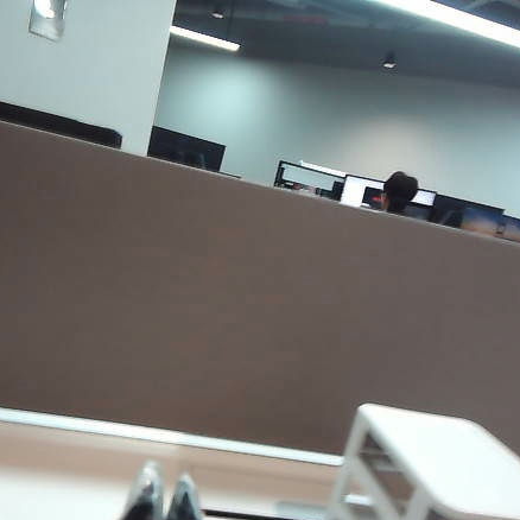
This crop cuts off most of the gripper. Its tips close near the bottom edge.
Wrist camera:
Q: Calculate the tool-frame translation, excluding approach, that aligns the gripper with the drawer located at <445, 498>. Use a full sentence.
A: To line the gripper up with the drawer located at <445, 498> in its own frame, it should move 6.8 in to the right and 9.8 in down.
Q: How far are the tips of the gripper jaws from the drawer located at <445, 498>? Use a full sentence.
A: Distance from the claw tips to the drawer located at <445, 498> is estimated at 14.5 in.
